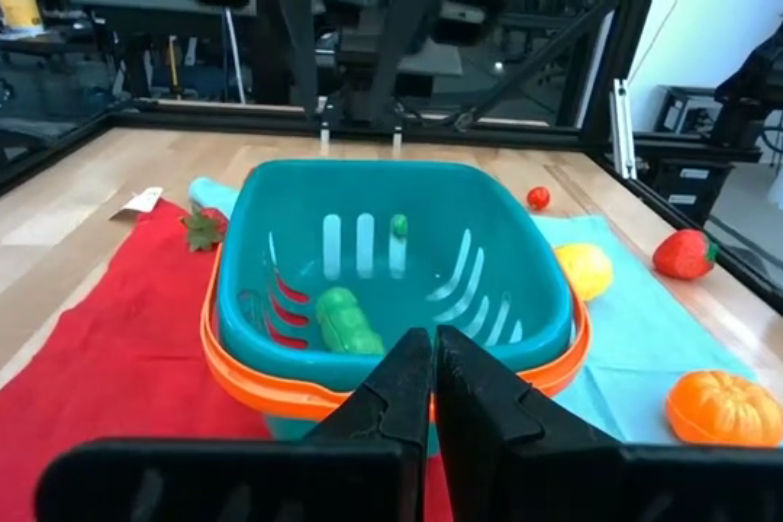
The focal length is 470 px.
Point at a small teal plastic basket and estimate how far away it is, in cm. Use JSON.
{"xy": [466, 274], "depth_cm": 34.4}
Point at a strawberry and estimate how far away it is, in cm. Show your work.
Location: (685, 253)
Edges: (668, 274), (706, 237)
Size in pixels = sqrt((706 - 668)^2 + (274 - 237)^2) = 53 px
Actual size ≈ 4.4 cm
Distance from the camera = focal length * actual size / size in pixels = 470 * 4.4 / 53 = 39.0 cm
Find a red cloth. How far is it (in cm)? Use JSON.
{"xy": [115, 379], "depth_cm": 26.6}
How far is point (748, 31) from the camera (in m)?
2.949
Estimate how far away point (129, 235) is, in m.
0.400
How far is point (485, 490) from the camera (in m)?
0.064
